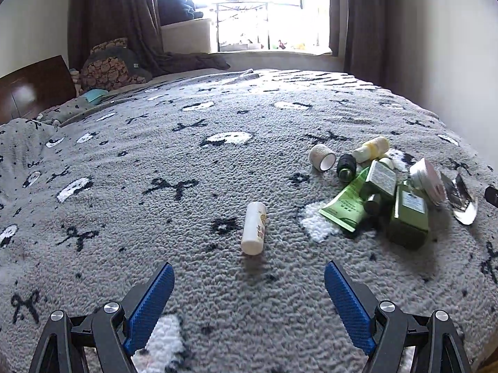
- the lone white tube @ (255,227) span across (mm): 19
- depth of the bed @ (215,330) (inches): 5.6
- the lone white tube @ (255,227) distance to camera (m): 0.191
